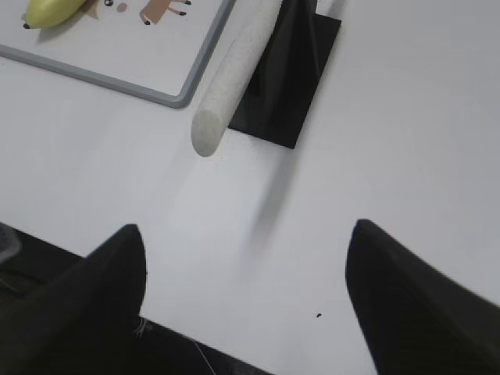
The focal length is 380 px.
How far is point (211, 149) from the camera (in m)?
0.225
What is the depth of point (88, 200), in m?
0.352
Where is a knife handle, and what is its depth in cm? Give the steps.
Pixel: (233, 74)
Opposite edges: (219, 67), (248, 81)
Size in the image = √((248 - 219)² + (81 - 67)²) = 32 px
Real size ≈ 1.9 cm
Distance = focal length × real size / size in the image = 380 × 1.9 / 32 = 22.6 cm
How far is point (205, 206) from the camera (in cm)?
34.7
